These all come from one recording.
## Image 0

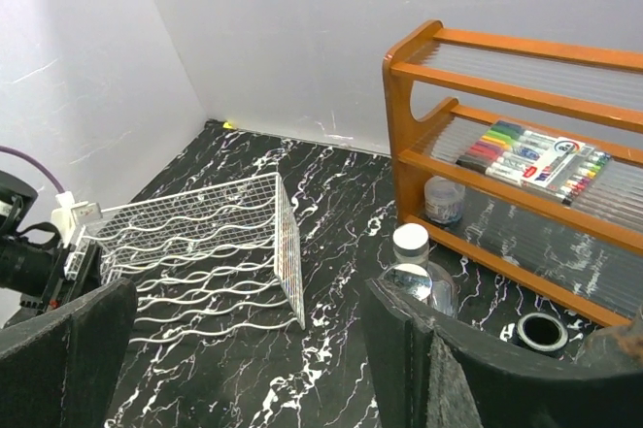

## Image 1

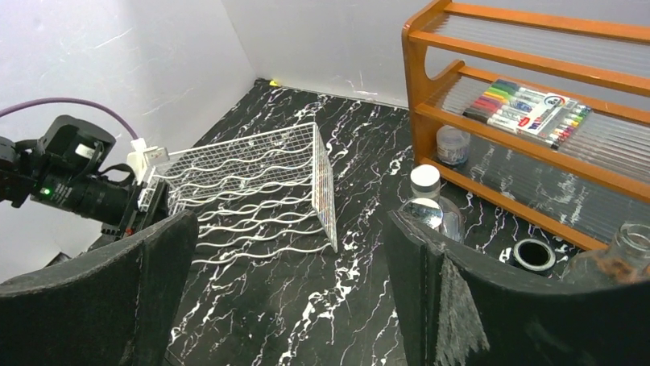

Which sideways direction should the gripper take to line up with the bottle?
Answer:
right
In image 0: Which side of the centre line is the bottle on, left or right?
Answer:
right
